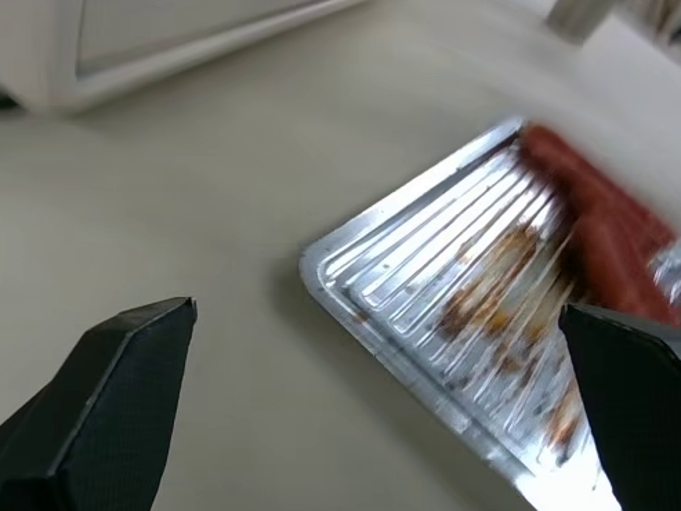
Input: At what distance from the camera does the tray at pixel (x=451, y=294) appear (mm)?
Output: Estimated at 208 millimeters.
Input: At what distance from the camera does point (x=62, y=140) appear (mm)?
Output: Estimated at 180 millimeters.
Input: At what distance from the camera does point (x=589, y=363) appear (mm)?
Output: Estimated at 91 millimeters.
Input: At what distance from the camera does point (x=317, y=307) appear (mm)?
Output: Estimated at 177 millimeters.
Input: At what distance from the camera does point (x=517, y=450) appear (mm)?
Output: Estimated at 171 millimeters.
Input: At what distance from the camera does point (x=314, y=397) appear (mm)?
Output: Estimated at 154 millimeters.
